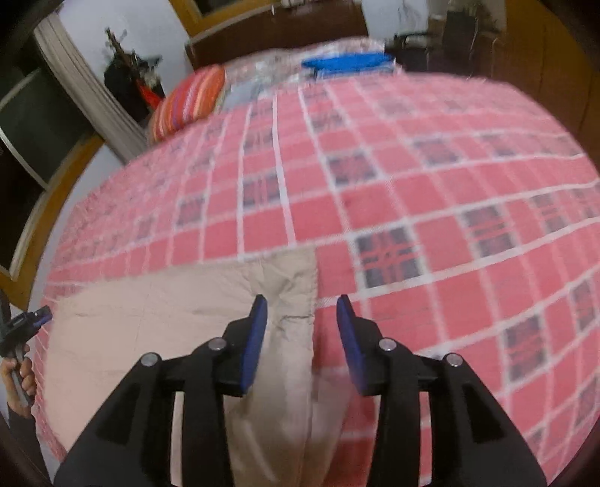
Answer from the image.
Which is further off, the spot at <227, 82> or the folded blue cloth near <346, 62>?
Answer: spot at <227, 82>
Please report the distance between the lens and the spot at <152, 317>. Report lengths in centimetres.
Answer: 18.5
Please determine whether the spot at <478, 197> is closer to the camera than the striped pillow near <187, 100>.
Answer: yep
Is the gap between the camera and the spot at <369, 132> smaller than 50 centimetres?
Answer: yep
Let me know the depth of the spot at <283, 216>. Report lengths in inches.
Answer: 8.3
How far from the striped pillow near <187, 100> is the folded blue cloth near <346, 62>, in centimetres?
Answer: 93.8
